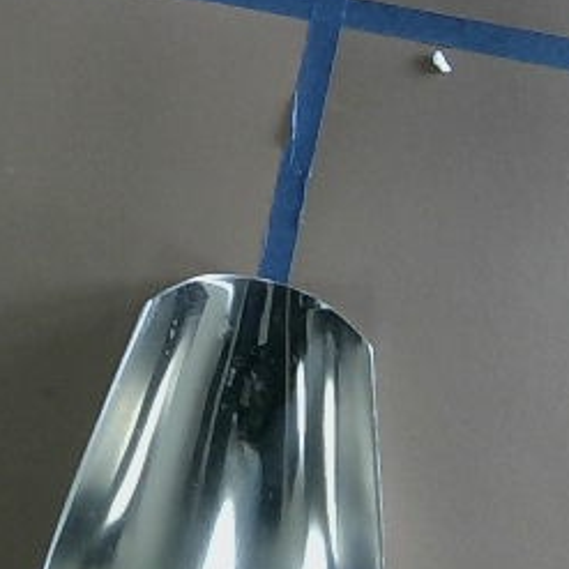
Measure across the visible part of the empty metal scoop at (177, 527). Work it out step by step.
Physical span: about 9.7 cm
Edges: (58, 527), (381, 527)
Apparent span = 381 - 58 = 323 px
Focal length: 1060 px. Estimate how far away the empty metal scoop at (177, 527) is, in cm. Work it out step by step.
Distance from the camera = focal length * physical span / apparent span = 1060 * 9.7 / 323 = 31.8 cm
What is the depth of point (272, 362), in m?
0.325
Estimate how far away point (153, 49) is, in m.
0.343
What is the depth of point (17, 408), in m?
0.342
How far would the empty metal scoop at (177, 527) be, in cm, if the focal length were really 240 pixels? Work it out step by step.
Distance from the camera = focal length * physical span / apparent span = 240 * 9.7 / 323 = 7.2 cm
